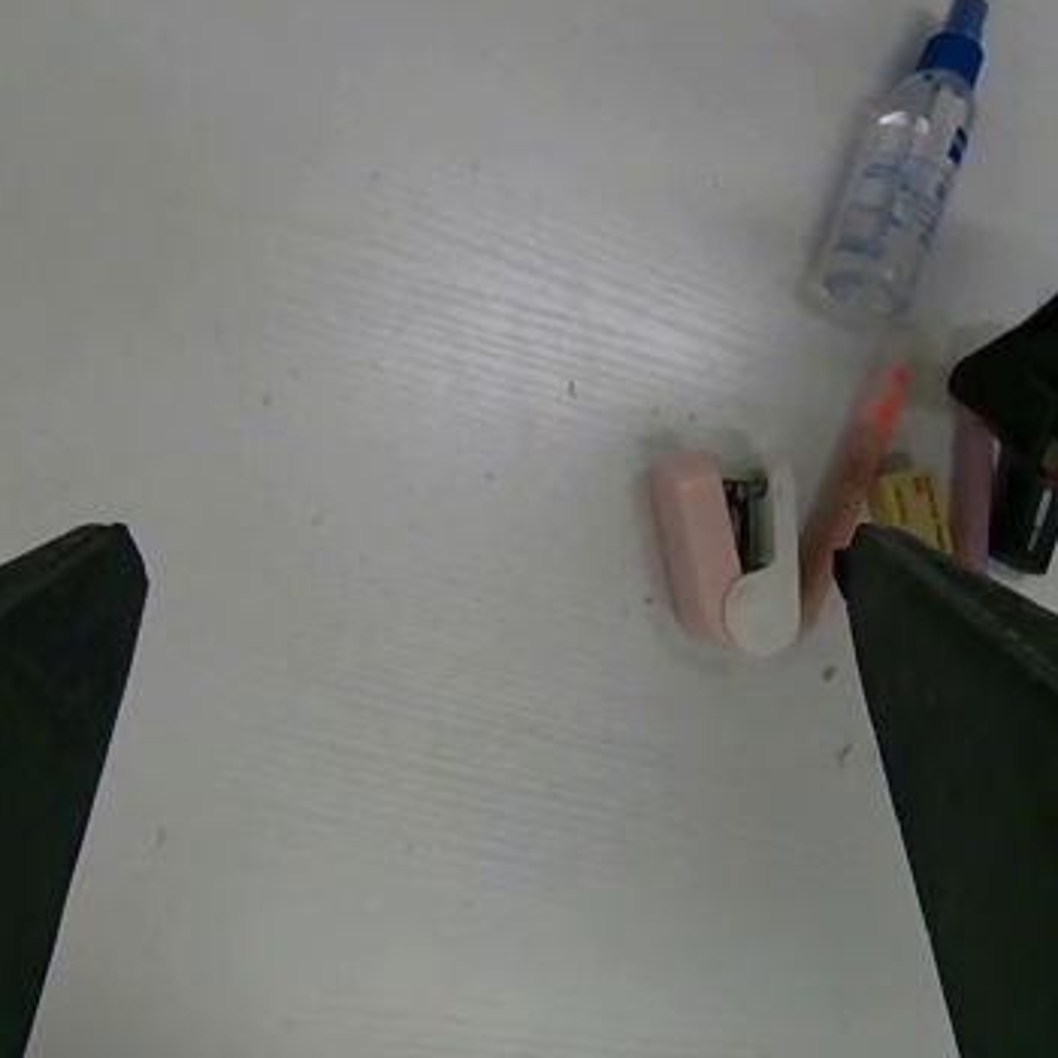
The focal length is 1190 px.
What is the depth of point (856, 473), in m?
0.410
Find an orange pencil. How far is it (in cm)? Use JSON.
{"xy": [860, 473], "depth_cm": 41.0}
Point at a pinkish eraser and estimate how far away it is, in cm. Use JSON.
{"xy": [696, 545], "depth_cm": 36.8}
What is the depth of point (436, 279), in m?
0.376
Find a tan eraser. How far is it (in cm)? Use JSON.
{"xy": [914, 500], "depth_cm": 40.9}
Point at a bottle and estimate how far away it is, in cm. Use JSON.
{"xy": [893, 179], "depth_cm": 40.7}
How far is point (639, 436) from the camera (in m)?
0.390
